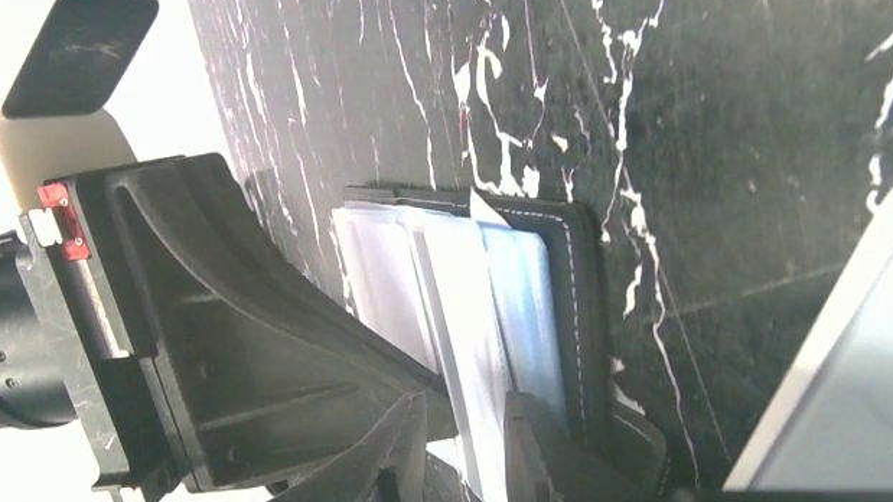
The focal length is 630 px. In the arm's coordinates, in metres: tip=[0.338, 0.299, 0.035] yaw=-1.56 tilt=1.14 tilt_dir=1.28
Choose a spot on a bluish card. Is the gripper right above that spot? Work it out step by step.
Bluish card: at (530, 296)
Going straight down, the gripper lands at: (542, 378)
Gap right in the picture ~ 0.003 m
Gap up in the picture ~ 0.027 m
Picture right, in the arm's axes = (cos(yaw), sin(yaw)) = (cos(-1.56), sin(-1.56)) = (0.011, -1.000)
Picture up, in the arm's axes = (-sin(yaw), cos(yaw)) = (1.000, 0.011)
Move = gap right * picture right + gap up * picture up = 0.003 * (0.011, -1.000) + 0.027 * (1.000, 0.011) = (0.027, -0.003) m
Goal = tip + move = (0.338, 0.299) + (0.027, -0.003) = (0.365, 0.296) m
Length of the move = sqrt(0.027**2 + (-0.003)**2) = 0.027 m
Lined up (within 0.02 m)? 0.027 >= 0.02, so no
